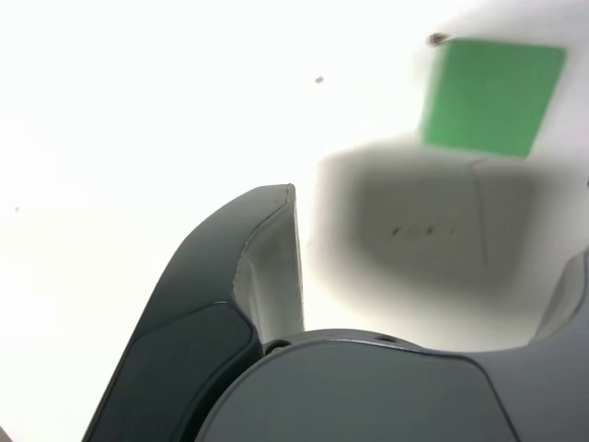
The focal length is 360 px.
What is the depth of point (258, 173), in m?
0.218
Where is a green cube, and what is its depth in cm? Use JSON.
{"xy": [492, 97], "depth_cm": 13.6}
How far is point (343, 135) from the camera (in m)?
0.195
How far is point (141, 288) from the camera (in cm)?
28.4
